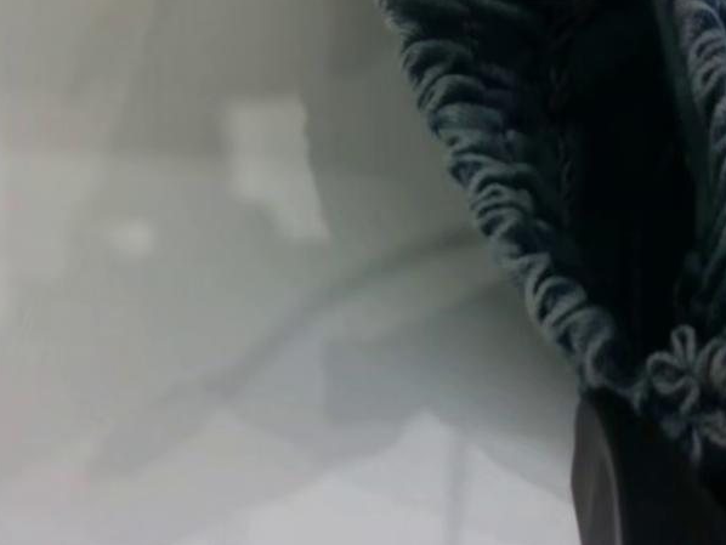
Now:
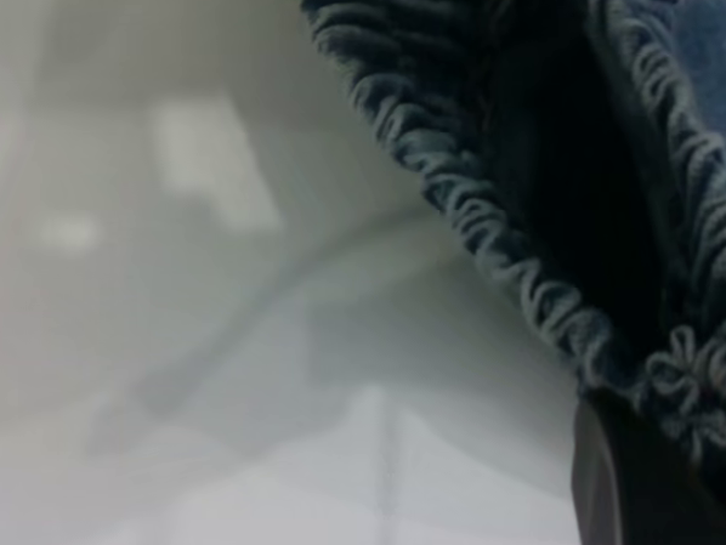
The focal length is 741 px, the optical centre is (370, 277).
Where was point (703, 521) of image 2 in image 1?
on the gripper
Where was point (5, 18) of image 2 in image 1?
out of view
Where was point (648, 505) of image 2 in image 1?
on the gripper
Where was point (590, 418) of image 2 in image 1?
on the gripper
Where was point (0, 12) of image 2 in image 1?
out of view
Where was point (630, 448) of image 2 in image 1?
on the gripper
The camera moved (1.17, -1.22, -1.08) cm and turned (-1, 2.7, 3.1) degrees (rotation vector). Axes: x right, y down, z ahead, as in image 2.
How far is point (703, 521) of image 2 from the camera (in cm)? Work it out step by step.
Match in image 1: it moves with the camera, so can't triangulate
Estimated depth ≈ 9.0 cm
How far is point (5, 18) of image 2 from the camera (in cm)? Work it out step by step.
Match in image 1: out of view, so can't triangulate
Estimated depth ≈ 23.5 cm
